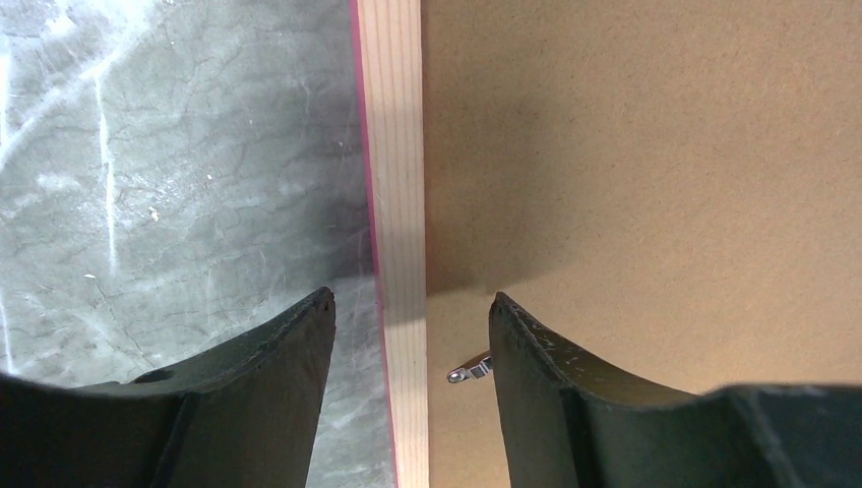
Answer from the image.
If I wanted my jaws lined up with the metal clip, how far would I slide sideways? (in centimeters) Positive means right.
=> +2.4
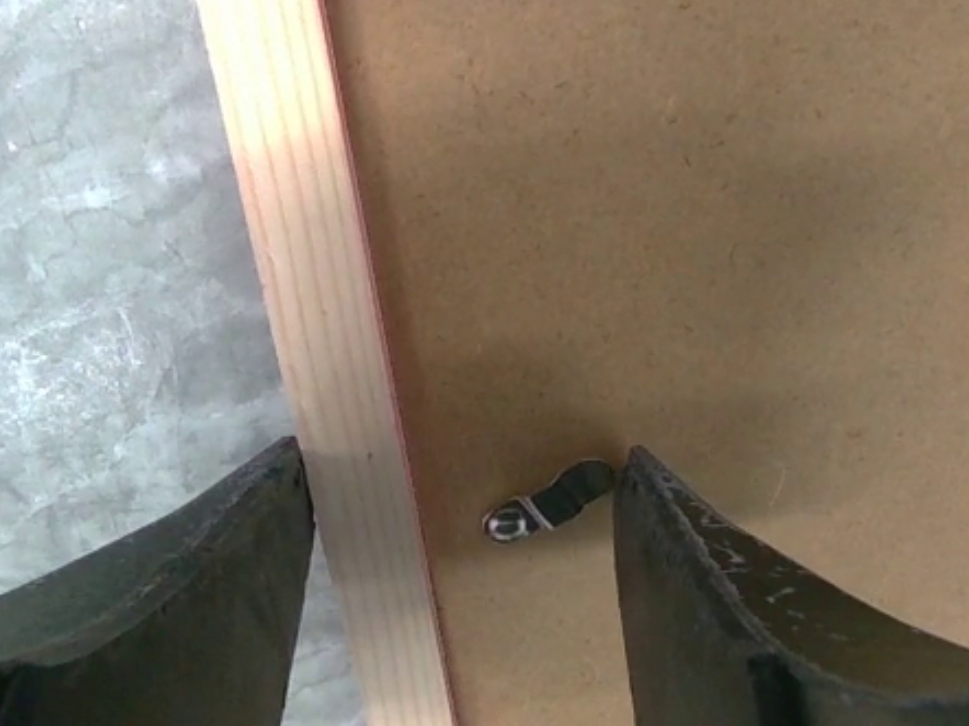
If I wanted my jaws lined up with the brown backing board at (x=895, y=126), how far would I slide sideways? (in centimeters) Use signs: + is right.
=> +6.2
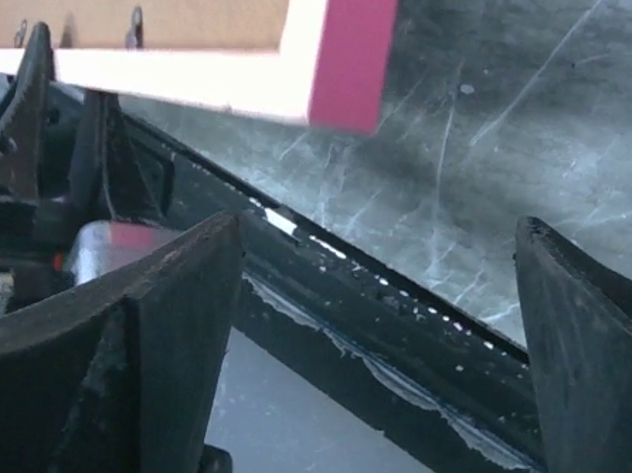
If I wanted my jaws lined up with the small metal clip at (x=132, y=36), how far would I slide sideways? (in centimeters) Positive means right.
=> -9.2
